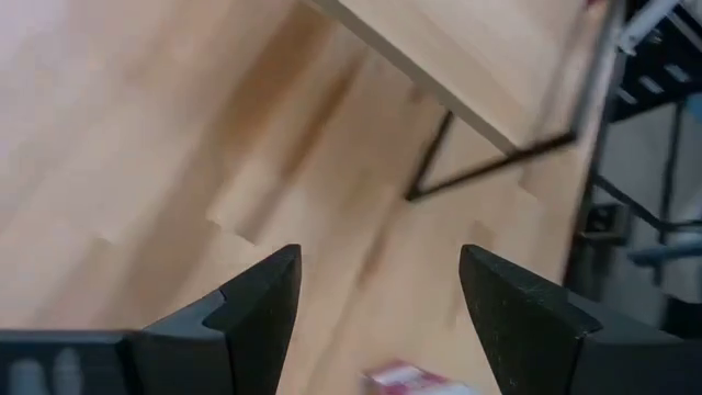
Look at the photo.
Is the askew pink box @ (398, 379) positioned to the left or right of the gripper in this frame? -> right
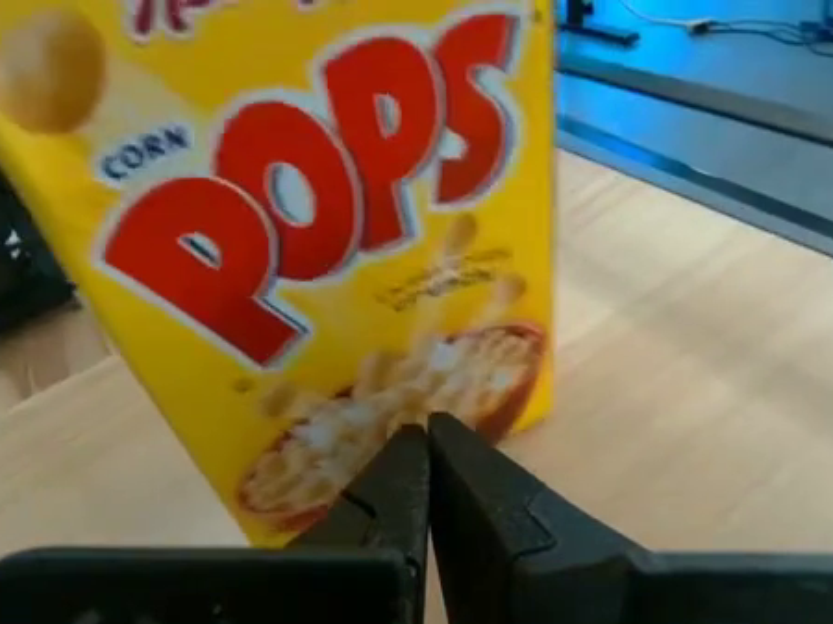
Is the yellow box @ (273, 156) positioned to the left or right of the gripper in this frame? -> left
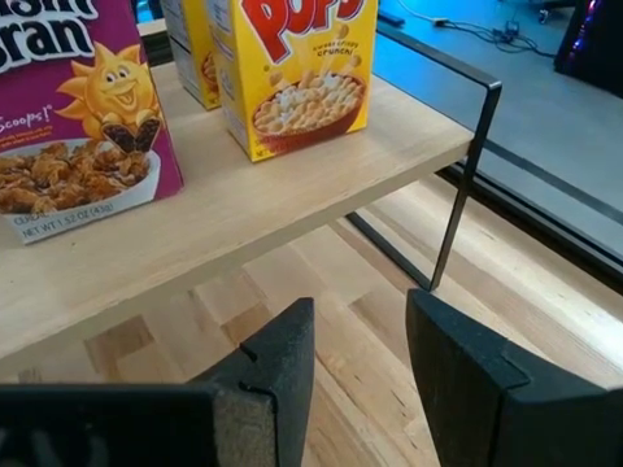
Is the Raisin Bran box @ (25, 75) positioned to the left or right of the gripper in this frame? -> left
